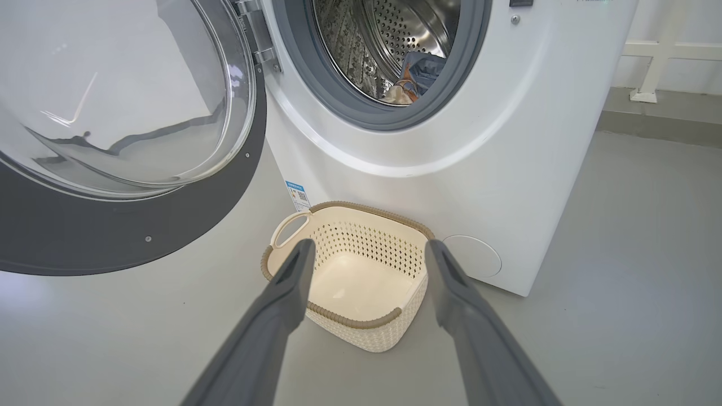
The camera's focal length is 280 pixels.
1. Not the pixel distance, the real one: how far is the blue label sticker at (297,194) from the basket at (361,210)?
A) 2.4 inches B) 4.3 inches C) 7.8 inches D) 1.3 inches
C
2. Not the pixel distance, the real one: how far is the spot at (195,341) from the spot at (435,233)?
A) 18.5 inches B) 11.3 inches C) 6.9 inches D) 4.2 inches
A
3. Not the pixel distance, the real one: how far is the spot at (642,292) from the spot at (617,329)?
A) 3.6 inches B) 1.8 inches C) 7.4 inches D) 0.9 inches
A
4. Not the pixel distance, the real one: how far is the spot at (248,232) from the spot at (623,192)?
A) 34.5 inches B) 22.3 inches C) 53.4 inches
A
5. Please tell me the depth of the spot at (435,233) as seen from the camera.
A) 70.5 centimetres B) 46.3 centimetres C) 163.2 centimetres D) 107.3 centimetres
B
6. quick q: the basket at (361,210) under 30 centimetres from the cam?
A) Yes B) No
B
